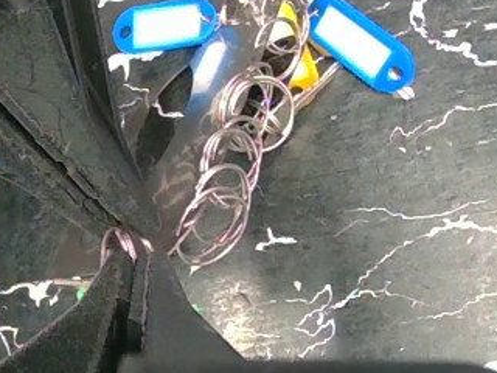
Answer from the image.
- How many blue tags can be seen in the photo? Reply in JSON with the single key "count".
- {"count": 2}
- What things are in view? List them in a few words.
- Plastic tags, metal rings, gripper fingers, marbled surface
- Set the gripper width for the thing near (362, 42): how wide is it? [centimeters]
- 2.0 cm
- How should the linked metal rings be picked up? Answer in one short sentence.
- Grip one ring firmly and lift slowly so the others don't snag.
